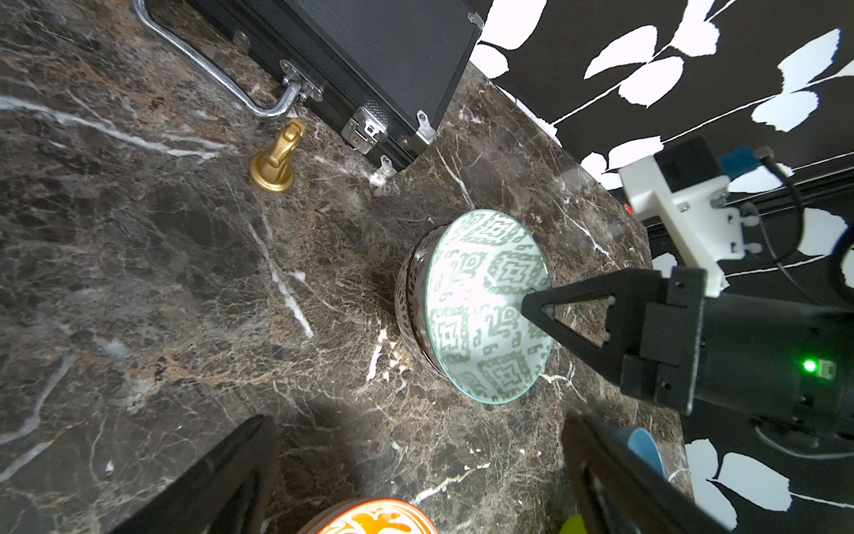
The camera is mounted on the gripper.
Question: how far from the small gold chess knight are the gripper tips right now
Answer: 6.4in in a straight line.

